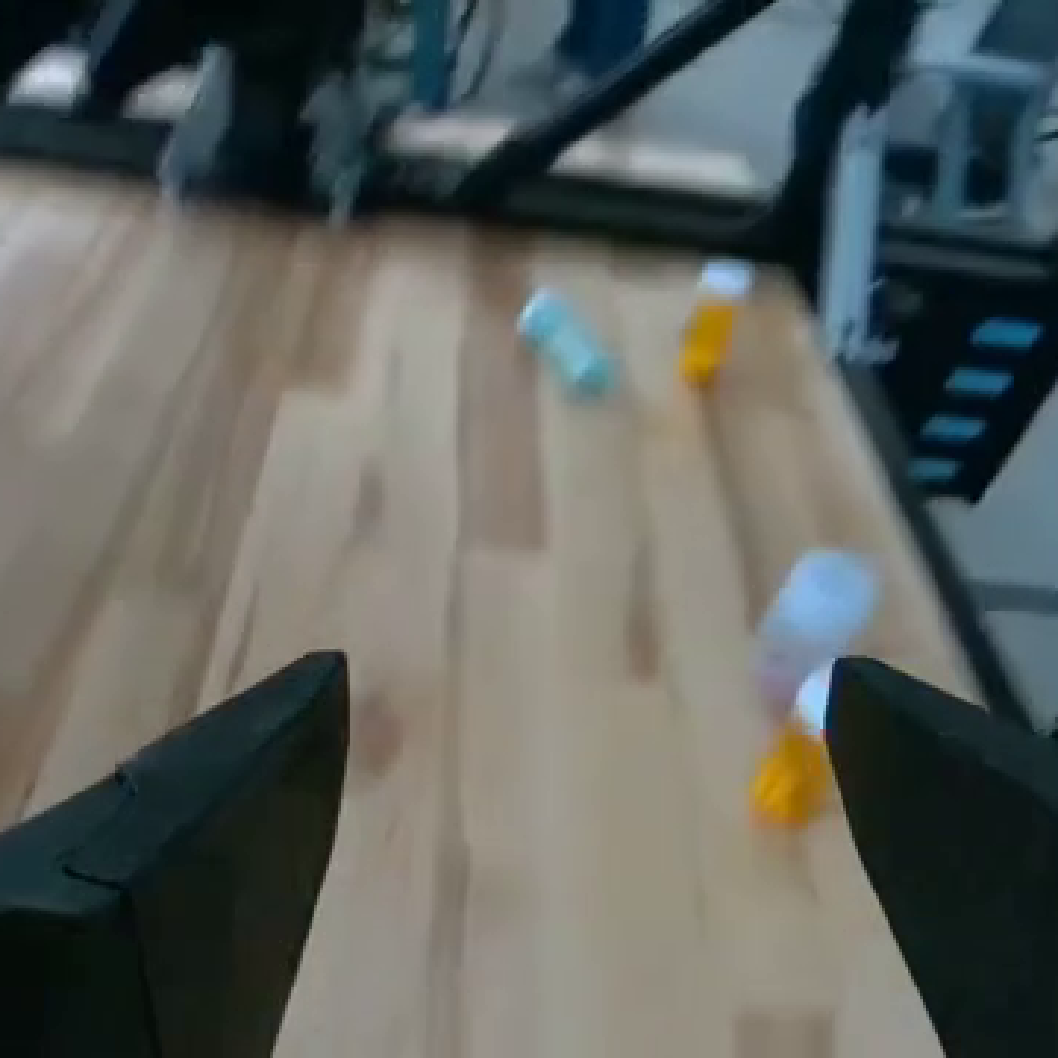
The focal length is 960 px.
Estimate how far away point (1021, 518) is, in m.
1.94
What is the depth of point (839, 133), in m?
0.59
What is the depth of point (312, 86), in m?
0.60
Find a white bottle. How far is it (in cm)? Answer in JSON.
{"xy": [824, 603], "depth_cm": 34.7}
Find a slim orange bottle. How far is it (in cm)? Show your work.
Location: (727, 280)
Endpoints: (692, 382), (732, 262)
Apparent size = sqrt((732 - 692)^2 + (382 - 262)^2) = 126 px
Physical size: about 6.9 cm
Depth = focal length * physical size / apparent size = 960 * 6.9 / 126 = 52.6 cm
